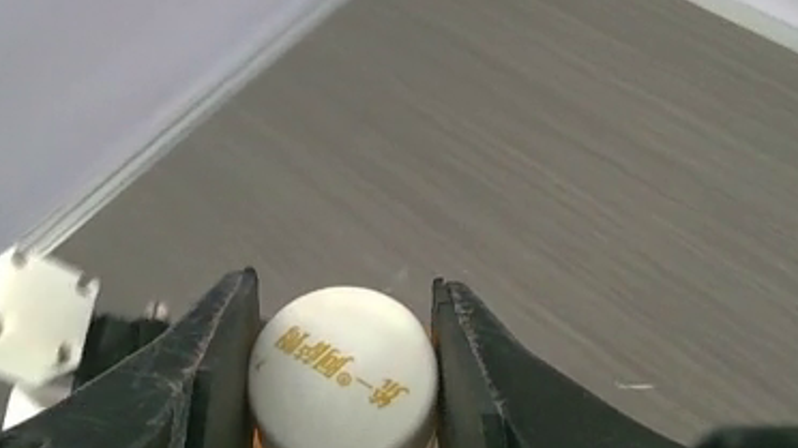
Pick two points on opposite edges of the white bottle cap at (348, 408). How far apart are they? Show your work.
True span ≈ 2.7 cm
Opposite edges: (252, 408), (434, 408)
Apparent span = 434 - 252 = 182 px
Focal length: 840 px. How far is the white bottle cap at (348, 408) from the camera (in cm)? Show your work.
Depth = focal length * true span / apparent span = 840 * 2.7 / 182 = 12.5 cm
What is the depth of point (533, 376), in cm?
9.9
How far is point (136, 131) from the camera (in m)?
0.81
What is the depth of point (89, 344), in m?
0.15
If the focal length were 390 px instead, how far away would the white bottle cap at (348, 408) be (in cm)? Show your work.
Depth = focal length * true span / apparent span = 390 * 2.7 / 182 = 5.8 cm
